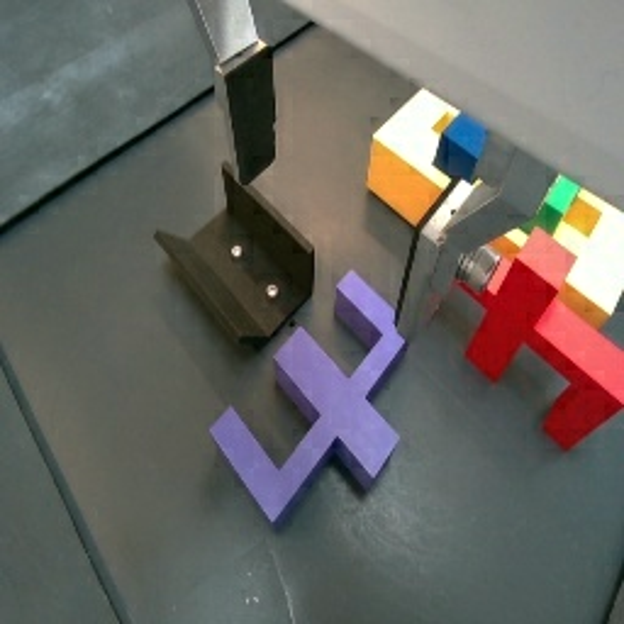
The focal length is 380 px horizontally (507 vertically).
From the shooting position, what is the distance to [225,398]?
314mm

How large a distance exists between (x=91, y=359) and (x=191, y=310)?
0.295 feet

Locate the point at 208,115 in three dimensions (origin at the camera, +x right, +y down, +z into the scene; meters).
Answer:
(-0.121, -0.184, 0.473)

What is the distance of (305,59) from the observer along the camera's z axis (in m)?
0.528

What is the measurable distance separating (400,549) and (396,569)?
0.010 meters

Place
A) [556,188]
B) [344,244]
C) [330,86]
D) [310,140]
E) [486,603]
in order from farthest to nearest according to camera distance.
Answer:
[330,86], [310,140], [344,244], [556,188], [486,603]

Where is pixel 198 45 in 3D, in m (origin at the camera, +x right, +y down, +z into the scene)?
(-0.135, -0.254, 0.479)

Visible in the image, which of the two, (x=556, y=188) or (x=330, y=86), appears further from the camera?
(x=330, y=86)

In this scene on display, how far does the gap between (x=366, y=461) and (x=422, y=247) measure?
0.578 ft

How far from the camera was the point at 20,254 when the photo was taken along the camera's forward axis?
0.378 metres

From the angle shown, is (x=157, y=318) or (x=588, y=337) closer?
(x=588, y=337)

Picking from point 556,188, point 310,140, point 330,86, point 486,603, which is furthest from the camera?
point 330,86

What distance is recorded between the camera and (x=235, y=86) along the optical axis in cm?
13.5

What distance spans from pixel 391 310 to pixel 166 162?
29.1 cm

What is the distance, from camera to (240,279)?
1.174 feet

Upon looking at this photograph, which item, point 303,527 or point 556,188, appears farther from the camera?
point 556,188

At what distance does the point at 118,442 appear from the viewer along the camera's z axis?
11.72 inches

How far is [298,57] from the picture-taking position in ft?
1.743

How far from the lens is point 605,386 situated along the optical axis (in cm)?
24.7

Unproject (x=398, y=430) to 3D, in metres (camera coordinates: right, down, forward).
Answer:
(0.075, 0.071, 0.304)

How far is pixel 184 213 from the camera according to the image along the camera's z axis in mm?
403

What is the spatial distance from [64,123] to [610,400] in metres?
0.528

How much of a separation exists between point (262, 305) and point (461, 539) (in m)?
0.211
